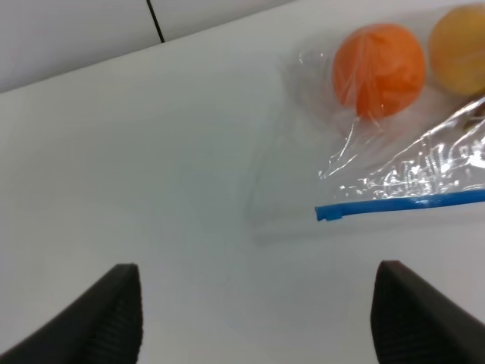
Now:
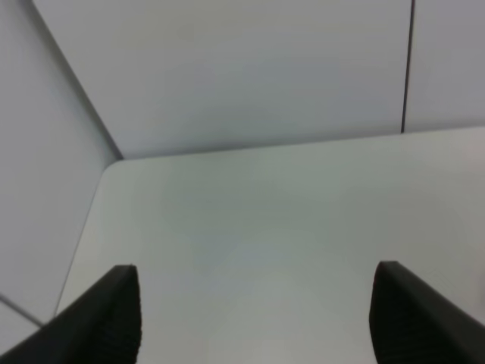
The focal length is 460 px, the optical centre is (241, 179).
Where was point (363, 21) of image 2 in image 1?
out of view
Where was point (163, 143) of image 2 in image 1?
out of view
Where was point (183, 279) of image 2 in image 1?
out of view
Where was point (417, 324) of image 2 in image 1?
on the gripper
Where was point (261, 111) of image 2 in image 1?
out of view
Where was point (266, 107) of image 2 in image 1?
out of view
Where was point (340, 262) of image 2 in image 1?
[101, 250]
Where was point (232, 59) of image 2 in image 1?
out of view
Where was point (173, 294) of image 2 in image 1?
out of view
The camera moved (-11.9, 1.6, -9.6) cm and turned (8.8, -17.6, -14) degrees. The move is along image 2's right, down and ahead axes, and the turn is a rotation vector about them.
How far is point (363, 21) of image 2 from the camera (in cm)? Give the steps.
In image 1: out of view, so can't triangulate
Depth by eye ~ 51.0 cm
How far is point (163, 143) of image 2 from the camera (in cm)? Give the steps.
In image 1: out of view, so can't triangulate
Depth by eye ~ 68.6 cm
